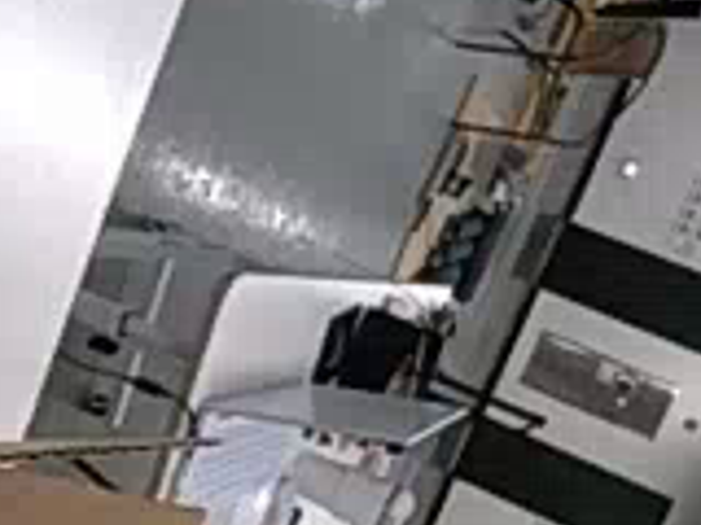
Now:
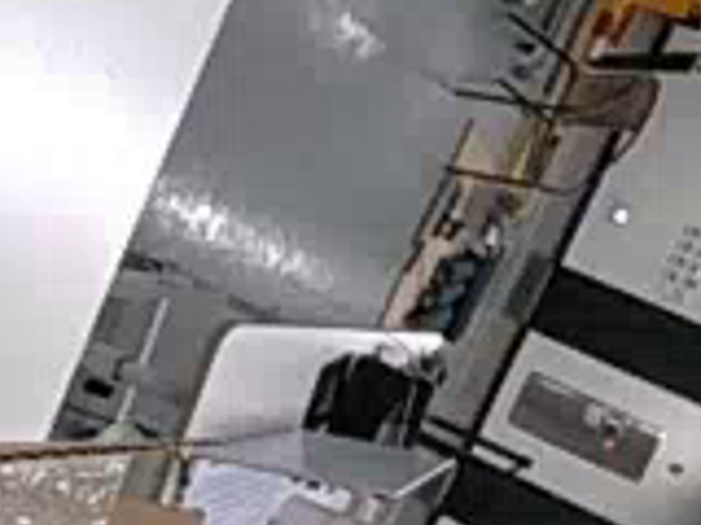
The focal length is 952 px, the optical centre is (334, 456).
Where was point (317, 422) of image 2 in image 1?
[327, 375]
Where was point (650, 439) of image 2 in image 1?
[664, 395]
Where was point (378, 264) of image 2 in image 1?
[386, 221]
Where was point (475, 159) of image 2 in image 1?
[480, 114]
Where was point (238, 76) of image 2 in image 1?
[237, 31]
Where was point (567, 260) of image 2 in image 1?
[576, 216]
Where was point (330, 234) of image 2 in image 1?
[336, 192]
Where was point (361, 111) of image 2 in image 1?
[363, 65]
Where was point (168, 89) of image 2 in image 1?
[156, 5]
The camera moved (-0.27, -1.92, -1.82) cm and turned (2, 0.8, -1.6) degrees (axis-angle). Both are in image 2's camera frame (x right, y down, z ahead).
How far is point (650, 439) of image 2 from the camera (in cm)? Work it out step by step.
Same point in image 1: (664, 395)
Lens distortion: small
Without the rotation = (664, 395) rotated by (-2, -0.8, 1.6) degrees = (650, 438)
Shift in y = 438 - 439 = -1 px, too small to triangulate
Depth by eye ≈ 1033.5 cm
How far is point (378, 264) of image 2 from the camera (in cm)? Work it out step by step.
Same point in image 1: (386, 221)
Lens distortion: small
Without the rotation = (386, 221) rotated by (-2, -0.8, 1.6) degrees = (378, 257)
Shift in y = 257 - 264 = -7 px, too small to triangulate
Depth by eye ≈ 412.5 cm
